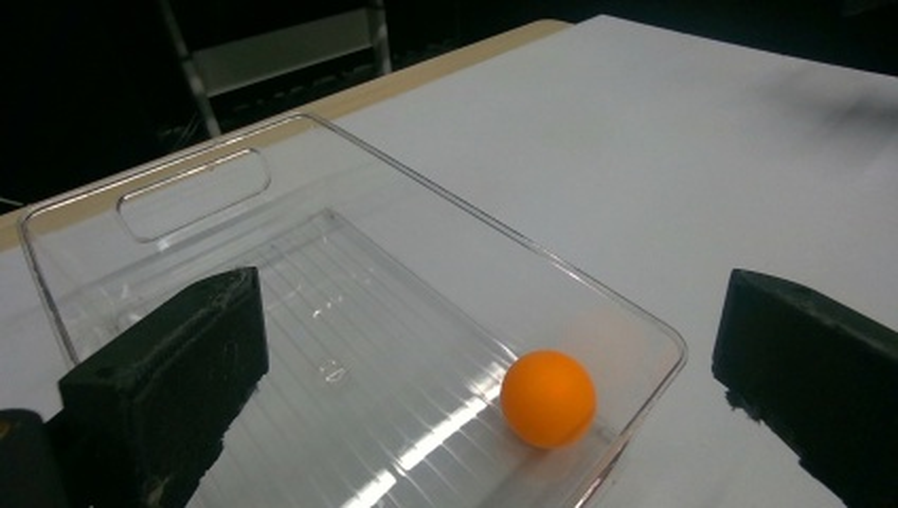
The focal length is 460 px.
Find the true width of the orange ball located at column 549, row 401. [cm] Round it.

4

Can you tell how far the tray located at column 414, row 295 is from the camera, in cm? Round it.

28

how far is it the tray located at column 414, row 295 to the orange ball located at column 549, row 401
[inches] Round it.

5

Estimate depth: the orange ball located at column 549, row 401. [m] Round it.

0.19

